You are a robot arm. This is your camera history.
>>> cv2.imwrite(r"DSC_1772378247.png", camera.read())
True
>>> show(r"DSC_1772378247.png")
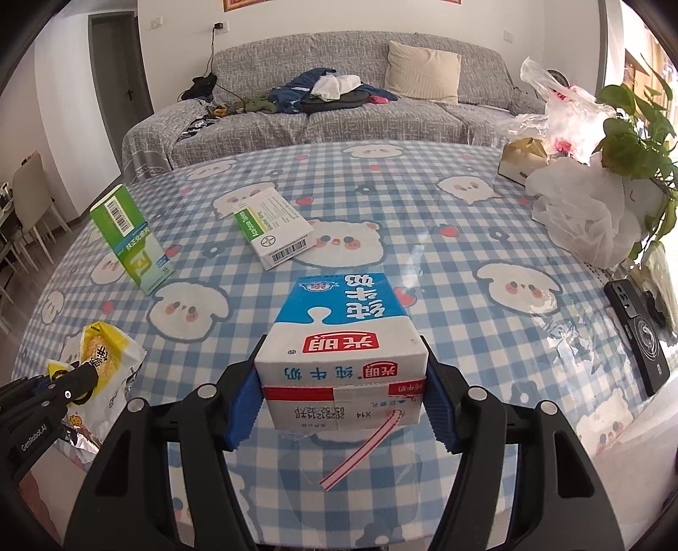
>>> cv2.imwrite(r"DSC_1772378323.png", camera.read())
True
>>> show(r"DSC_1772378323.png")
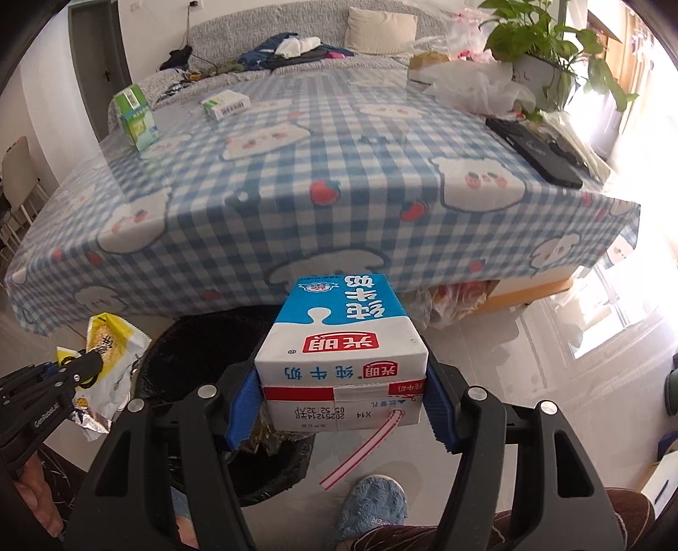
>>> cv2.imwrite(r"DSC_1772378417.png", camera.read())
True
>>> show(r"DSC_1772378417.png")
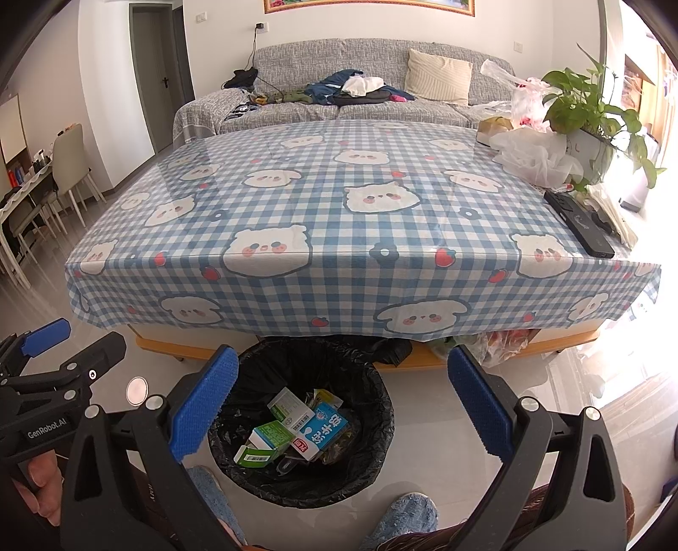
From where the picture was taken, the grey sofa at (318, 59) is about 1.299 m away.
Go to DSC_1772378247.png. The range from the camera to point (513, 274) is 0.235 m.
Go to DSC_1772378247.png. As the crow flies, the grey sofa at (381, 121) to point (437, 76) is 0.656 m.
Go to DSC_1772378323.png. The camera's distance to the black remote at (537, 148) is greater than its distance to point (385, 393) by 0.159 m.
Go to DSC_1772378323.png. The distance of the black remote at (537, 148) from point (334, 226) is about 0.298 m.
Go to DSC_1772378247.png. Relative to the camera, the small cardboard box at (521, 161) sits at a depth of 0.352 m.
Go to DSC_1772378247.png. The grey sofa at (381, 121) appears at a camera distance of 0.874 m.
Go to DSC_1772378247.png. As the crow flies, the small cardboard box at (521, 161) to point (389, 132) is 0.672 m.
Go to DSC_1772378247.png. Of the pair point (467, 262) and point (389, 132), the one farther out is point (389, 132).
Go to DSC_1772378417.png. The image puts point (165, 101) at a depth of 2.318 m.
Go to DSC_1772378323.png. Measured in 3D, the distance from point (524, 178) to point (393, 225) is 0.159 m.
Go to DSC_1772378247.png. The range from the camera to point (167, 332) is 0.202 m.
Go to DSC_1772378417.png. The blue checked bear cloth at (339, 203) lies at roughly 0.331 m from the camera.
